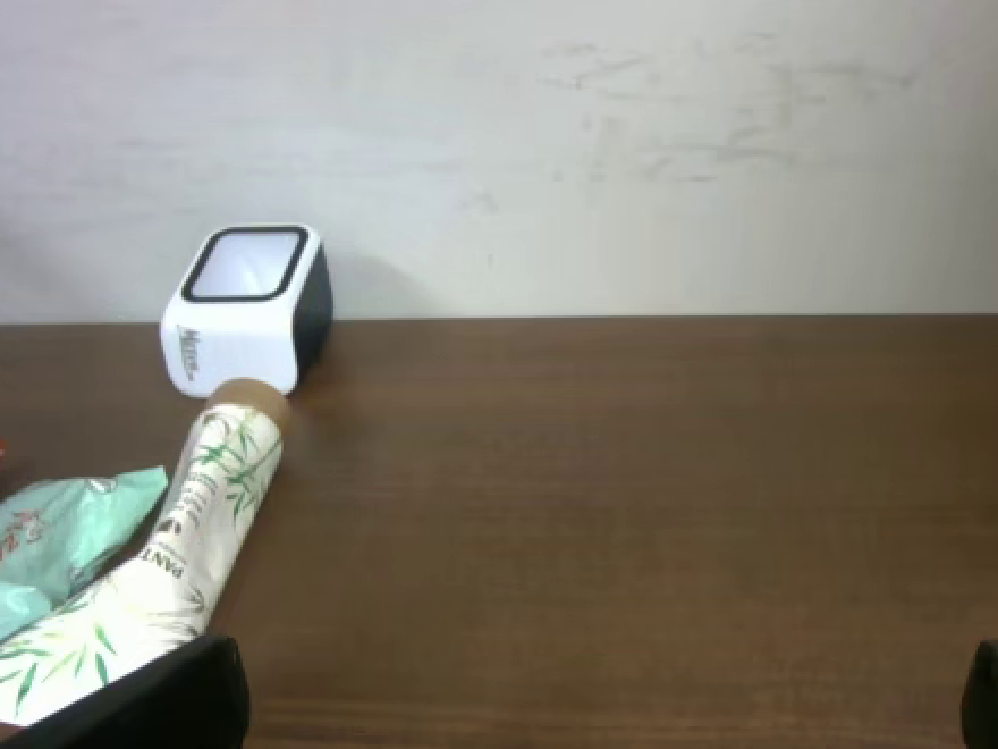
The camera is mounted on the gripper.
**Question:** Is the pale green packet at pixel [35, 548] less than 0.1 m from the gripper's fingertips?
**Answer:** no

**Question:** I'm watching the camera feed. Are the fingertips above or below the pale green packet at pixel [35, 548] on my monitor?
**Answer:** below

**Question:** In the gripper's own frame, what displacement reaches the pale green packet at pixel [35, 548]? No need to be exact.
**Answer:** left 0.25 m, down 0.12 m, forward 0.19 m

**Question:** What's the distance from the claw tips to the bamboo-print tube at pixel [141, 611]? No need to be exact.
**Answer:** 0.27 m

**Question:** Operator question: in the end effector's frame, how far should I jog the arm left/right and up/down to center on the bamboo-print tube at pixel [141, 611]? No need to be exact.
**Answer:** left 0.18 m, down 0.12 m

